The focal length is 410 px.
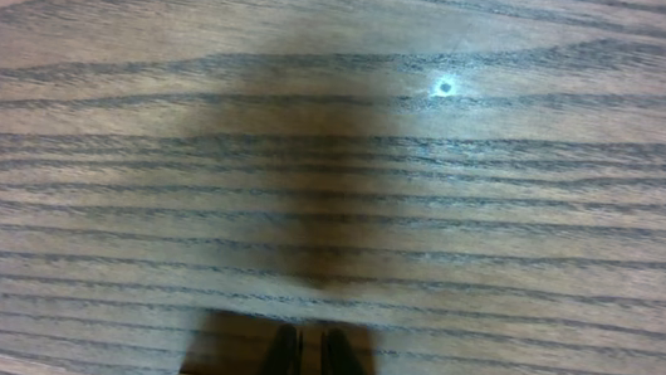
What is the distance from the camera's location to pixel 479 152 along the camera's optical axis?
0.108 m

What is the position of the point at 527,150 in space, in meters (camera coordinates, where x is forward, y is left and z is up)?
(0.107, -0.050, 0.010)

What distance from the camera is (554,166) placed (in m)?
0.107

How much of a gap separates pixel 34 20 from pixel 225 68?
54 millimetres

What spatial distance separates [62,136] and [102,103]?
0.051ft

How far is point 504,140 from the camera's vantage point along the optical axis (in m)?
0.107

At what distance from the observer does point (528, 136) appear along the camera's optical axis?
0.107 meters

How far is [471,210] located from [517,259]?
19mm

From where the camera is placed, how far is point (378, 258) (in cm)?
11.3

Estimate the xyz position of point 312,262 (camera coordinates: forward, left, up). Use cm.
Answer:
(11.4, 0.6, -2.1)

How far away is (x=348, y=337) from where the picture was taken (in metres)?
0.116

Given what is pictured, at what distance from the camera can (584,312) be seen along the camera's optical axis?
11.2 cm

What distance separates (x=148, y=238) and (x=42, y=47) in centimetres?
6.0

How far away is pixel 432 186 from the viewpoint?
11.0 cm

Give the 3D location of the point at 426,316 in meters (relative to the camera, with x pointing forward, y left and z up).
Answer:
(0.114, -0.026, -0.036)

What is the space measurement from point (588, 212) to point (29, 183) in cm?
15.5

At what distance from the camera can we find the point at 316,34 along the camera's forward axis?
0.106 m

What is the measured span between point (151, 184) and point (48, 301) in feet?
0.163
